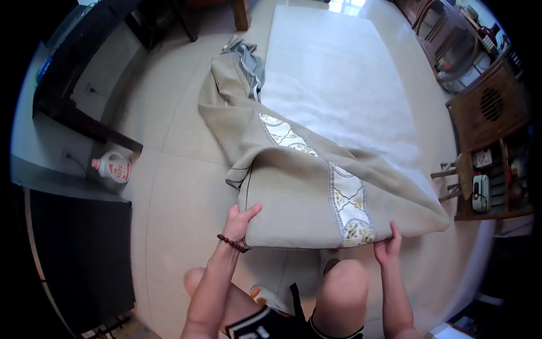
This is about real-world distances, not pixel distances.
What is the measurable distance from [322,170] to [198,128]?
0.72 m

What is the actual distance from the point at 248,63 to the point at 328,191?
85.1 cm

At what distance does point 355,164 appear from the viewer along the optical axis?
0.54m

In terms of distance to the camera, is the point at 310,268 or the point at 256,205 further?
the point at 310,268

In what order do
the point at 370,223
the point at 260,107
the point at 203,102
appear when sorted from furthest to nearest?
1. the point at 203,102
2. the point at 260,107
3. the point at 370,223

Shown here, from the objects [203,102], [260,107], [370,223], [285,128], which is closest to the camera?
[370,223]

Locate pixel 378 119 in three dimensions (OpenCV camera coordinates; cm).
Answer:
(56.0, -24.8, 79.4)

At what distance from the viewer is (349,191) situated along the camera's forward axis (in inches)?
18.30

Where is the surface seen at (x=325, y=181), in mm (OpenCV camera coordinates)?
(141, 45, 474)

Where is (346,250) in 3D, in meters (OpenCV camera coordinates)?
(0.303, 0.364, 0.636)

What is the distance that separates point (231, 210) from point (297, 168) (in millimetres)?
212

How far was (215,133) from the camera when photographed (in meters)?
0.80

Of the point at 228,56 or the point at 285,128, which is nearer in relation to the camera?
the point at 285,128

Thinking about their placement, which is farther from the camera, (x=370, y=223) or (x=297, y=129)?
(x=297, y=129)

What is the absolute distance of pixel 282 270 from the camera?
694 millimetres

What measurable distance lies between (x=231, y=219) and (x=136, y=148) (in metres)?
0.92

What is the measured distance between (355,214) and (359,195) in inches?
2.42

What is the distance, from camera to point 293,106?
0.81 meters

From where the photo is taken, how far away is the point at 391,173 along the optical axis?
0.53 meters

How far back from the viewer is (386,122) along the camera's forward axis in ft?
2.58

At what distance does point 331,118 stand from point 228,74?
2.020 ft

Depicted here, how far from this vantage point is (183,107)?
2.920 ft

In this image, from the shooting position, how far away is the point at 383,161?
22.03 inches
